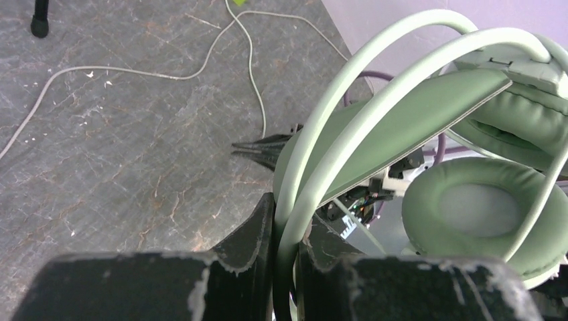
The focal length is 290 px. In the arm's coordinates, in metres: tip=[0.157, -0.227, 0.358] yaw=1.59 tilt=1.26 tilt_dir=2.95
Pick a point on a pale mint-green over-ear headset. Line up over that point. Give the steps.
Pale mint-green over-ear headset: at (500, 106)
Where the gripper would land: (284, 197)
Gap right in the image ~ 0.089 m
Gap up in the image ~ 0.045 m
Image right, in the arm's axes = (cos(yaw), sin(yaw)) = (cos(1.59), sin(1.59)) = (-0.019, 1.000)
Image up, in the arm's axes = (-sin(yaw), cos(yaw)) = (-1.000, -0.019)
Move = gap right * image right + gap up * image up = 0.089 * (-0.019, 1.000) + 0.045 * (-1.000, -0.019) = (-0.047, 0.088) m
Goal = tip + move = (0.157, -0.227) + (-0.047, 0.088) = (0.110, -0.139) m
Distance to move = sqrt((-0.047)**2 + 0.088**2) = 0.100 m
Lined up before the move (within 0.02 m)? 0.100 >= 0.02, so no
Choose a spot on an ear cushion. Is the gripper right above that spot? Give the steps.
Ear cushion: at (437, 239)
Where the gripper would land: (284, 197)
Gap right in the image ~ 0.130 m
Gap up in the image ~ -0.018 m
Image right, in the arm's axes = (cos(yaw), sin(yaw)) = (cos(1.59), sin(1.59)) = (-0.019, 1.000)
Image up, in the arm's axes = (-sin(yaw), cos(yaw)) = (-1.000, -0.019)
Move = gap right * image right + gap up * image up = 0.130 * (-0.019, 1.000) + (-0.018) * (-1.000, -0.019) = (0.016, 0.130) m
Goal = tip + move = (0.157, -0.227) + (0.016, 0.130) = (0.173, -0.097) m
Distance to move = sqrt(0.016**2 + 0.130**2) = 0.131 m
Lined up (within 0.02 m)? 0.131 >= 0.02, so no
